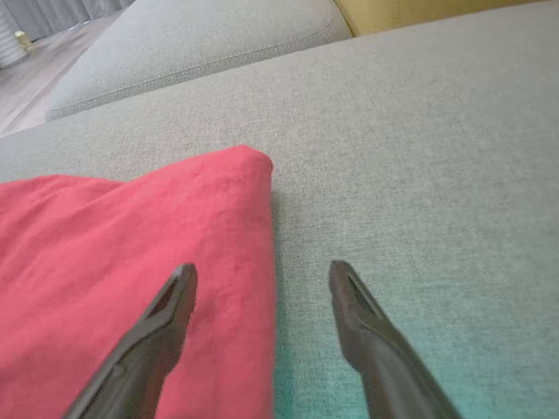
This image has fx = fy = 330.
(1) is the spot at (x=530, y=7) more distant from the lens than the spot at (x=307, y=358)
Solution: Yes
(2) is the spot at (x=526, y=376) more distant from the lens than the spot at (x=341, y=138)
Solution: No
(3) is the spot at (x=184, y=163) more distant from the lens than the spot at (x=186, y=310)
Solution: Yes
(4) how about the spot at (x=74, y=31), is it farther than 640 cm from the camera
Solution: No
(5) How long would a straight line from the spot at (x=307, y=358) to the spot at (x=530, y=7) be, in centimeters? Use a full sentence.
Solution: The straight-line distance between the spot at (x=307, y=358) and the spot at (x=530, y=7) is 40.0 cm.
